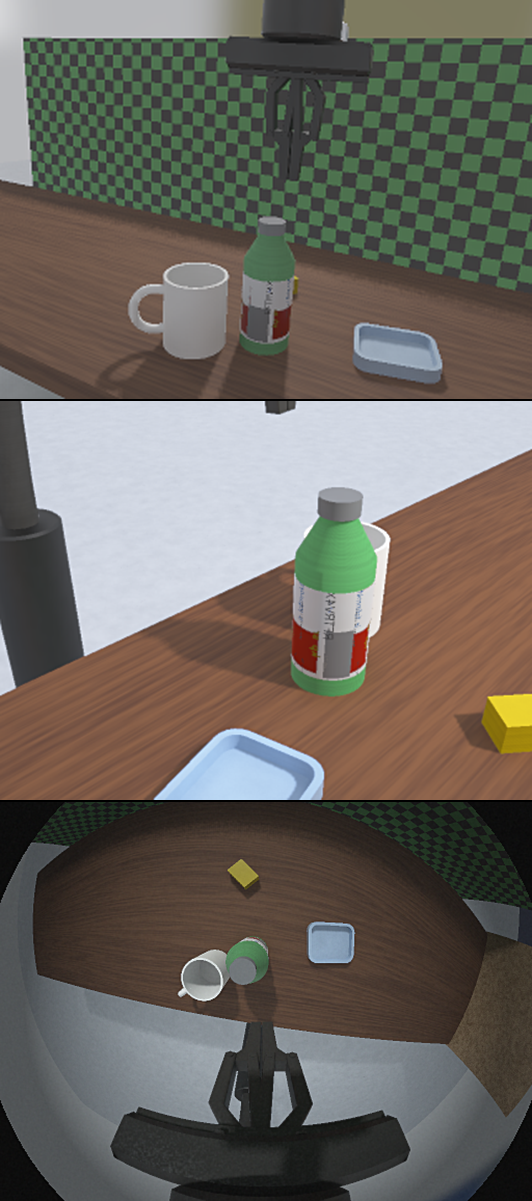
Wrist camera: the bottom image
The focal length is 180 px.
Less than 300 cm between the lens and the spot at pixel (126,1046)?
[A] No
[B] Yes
B
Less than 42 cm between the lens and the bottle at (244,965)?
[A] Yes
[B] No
A
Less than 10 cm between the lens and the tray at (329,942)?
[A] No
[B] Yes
A
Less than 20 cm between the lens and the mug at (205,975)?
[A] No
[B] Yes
A
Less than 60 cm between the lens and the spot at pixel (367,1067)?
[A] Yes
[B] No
B
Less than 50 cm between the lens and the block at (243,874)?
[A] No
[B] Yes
B
